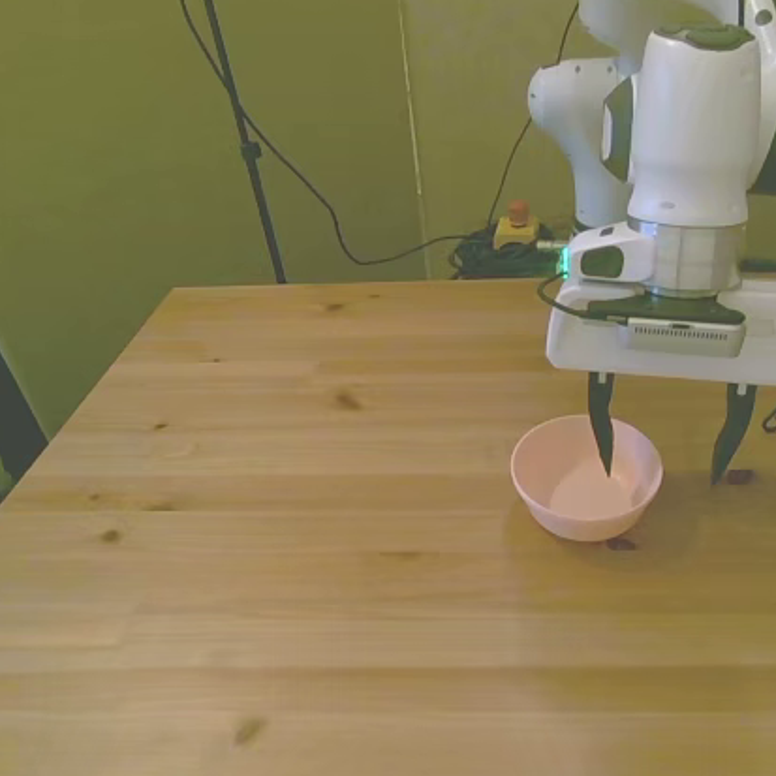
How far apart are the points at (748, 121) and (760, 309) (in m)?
0.134
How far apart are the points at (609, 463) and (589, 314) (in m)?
0.132
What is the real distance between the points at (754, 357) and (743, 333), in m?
0.020
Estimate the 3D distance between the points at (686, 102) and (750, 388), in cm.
22.3
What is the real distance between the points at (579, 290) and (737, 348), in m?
0.125
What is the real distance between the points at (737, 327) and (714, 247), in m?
0.074
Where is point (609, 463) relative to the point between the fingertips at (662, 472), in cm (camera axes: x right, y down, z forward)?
-4.5, -0.9, -0.6
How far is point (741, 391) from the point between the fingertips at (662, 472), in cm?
10.1
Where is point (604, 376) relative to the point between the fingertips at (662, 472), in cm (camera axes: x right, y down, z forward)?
-5.3, -8.2, -3.1
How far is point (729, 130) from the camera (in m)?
0.486
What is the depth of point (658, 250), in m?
0.519
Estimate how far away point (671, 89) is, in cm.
48.4
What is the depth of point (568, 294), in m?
0.560
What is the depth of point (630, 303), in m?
0.557
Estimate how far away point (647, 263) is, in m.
0.525
